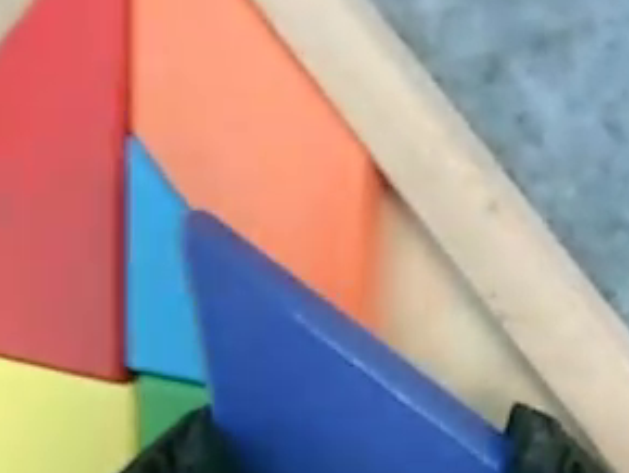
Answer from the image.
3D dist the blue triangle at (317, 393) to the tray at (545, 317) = 2.9 centimetres
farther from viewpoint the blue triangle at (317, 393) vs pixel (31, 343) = pixel (31, 343)
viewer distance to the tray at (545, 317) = 11.7 centimetres
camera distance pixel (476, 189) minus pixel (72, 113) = -2.6 centimetres
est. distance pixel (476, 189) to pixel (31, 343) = 7.7 centimetres
